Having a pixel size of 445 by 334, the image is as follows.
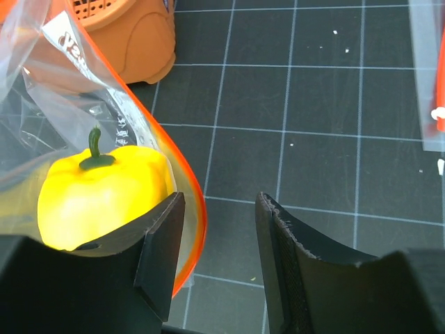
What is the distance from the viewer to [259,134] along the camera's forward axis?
0.405 meters

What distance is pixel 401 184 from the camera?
1.164ft

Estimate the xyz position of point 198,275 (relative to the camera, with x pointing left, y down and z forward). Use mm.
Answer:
(35, 150, 375)

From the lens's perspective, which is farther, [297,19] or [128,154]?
[297,19]

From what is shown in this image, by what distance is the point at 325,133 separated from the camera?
388 millimetres

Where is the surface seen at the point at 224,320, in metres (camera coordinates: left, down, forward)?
(-0.002, 0.201, 0.356)

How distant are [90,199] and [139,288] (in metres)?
0.070

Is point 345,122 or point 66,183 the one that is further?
point 345,122

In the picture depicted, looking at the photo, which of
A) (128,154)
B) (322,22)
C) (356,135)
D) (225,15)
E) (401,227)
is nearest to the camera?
(128,154)

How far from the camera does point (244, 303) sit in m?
0.356

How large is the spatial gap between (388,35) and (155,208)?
455mm

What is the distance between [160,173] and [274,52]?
0.357 m

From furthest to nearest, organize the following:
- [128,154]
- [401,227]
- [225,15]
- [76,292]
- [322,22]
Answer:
[225,15], [322,22], [401,227], [128,154], [76,292]

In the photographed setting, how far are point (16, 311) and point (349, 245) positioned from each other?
0.377 meters

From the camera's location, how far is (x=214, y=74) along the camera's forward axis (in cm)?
44.2

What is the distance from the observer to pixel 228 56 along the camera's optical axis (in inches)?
17.54

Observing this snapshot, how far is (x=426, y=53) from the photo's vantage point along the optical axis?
0.388 meters

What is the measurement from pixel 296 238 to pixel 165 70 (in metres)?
0.425

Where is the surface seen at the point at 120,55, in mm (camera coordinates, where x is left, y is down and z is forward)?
(138, -149, 361)

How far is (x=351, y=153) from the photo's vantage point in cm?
37.5

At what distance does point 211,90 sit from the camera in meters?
0.436

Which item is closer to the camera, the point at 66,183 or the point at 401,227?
the point at 66,183

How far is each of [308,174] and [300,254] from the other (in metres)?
0.322
